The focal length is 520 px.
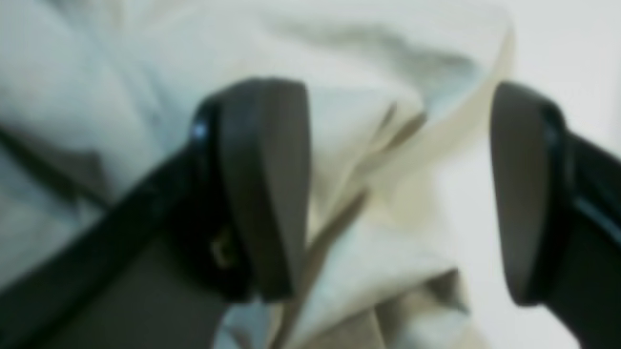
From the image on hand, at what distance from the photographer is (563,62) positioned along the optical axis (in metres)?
0.245

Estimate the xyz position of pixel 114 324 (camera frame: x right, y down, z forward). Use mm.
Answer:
(-24, 19, 72)

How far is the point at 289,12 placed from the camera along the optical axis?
0.249 meters

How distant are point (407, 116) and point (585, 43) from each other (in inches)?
4.28

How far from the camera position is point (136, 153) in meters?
0.213

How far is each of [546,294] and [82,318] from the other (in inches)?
2.85

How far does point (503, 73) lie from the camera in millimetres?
242

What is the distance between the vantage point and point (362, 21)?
0.249 m

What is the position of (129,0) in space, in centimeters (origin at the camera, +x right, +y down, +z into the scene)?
(-7.9, -7.8, 24.8)

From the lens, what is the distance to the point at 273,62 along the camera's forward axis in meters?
0.242

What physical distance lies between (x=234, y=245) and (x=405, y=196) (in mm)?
141

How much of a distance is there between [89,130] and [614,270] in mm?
192

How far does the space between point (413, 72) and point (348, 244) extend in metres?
0.100

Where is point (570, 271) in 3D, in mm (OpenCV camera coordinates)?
(43, 16, 81)

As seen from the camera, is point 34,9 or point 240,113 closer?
point 240,113

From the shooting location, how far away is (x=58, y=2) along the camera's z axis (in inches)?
9.58

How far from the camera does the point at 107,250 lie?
77mm

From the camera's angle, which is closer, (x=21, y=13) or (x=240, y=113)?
(x=240, y=113)

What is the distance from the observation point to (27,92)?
0.705ft

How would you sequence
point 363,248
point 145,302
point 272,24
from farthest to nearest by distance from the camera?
point 272,24 → point 363,248 → point 145,302

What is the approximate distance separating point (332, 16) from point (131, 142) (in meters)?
0.106

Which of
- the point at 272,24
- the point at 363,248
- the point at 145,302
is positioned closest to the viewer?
the point at 145,302

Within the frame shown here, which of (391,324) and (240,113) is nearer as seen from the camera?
(240,113)
